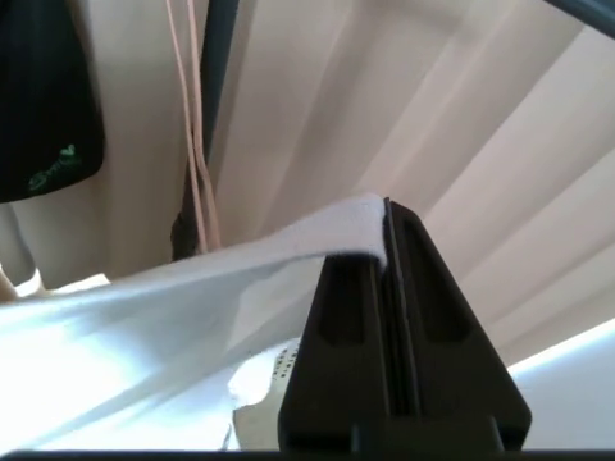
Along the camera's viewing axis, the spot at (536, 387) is 117 centimetres out.
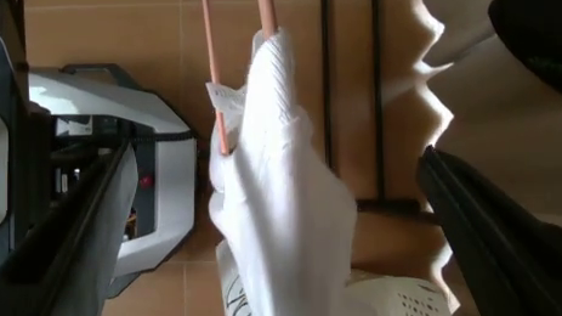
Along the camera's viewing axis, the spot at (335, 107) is 131 centimetres out.
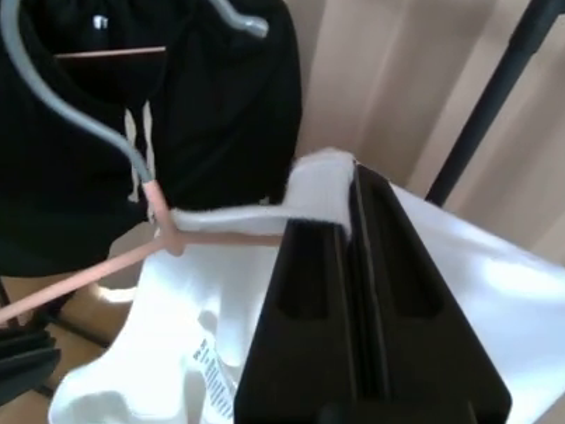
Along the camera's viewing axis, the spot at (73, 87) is 46 centimetres out.
